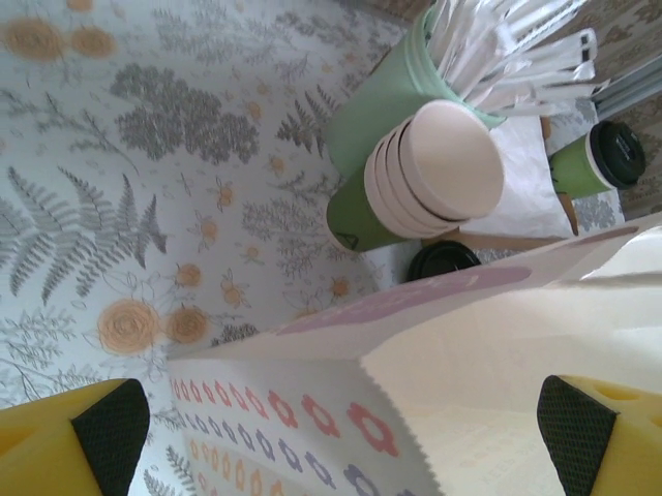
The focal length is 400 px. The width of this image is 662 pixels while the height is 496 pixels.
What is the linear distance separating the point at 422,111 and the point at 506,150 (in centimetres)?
28.0

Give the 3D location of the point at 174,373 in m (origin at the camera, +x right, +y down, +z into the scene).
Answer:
(-0.106, 0.082, 0.264)

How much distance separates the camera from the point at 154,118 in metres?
0.34

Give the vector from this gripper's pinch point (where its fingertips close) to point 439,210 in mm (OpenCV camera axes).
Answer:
(68, -60, 177)

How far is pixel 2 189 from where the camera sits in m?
0.28

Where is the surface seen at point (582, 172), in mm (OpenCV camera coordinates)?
(309, -96, 498)

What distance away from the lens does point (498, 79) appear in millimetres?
260

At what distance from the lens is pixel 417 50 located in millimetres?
299

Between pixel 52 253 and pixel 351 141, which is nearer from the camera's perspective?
pixel 52 253

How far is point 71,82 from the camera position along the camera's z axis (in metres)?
0.32

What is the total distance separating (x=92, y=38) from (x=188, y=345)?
0.27m

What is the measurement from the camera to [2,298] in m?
0.27

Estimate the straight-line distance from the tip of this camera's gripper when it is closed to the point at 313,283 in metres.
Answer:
0.28

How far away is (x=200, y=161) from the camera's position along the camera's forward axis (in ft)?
1.16

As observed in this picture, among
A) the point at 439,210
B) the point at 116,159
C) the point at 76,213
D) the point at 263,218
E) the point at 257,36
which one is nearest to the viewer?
the point at 439,210

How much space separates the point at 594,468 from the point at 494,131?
1.608 feet

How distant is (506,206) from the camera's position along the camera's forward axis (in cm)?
47.0

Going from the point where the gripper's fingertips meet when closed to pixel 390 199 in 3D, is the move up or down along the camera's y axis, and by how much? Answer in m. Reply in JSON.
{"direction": "up", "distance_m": 0.069}

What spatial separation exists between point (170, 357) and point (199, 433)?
7.5 cm

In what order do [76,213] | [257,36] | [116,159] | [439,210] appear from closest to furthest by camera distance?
1. [439,210]
2. [76,213]
3. [116,159]
4. [257,36]

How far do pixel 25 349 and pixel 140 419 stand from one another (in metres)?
0.24

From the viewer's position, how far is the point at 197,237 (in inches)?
13.23

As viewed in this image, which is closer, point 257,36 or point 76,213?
point 76,213

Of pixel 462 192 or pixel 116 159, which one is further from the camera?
pixel 116 159

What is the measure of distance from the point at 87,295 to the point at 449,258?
0.34m

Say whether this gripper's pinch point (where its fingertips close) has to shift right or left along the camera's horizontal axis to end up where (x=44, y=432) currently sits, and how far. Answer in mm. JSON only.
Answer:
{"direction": "left", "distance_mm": 51}

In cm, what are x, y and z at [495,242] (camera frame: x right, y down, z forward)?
(18.0, -0.7, 44.9)
